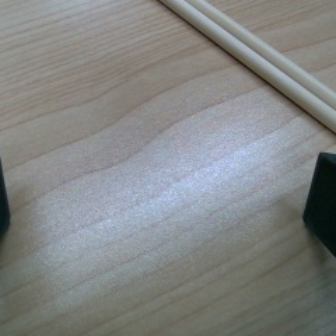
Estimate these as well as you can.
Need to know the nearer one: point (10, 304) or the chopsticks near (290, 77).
point (10, 304)

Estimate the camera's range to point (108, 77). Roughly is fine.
12 cm

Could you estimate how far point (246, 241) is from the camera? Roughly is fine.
10 cm

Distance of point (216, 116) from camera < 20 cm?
yes

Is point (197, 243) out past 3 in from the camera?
yes

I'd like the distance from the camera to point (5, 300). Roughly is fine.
8 cm

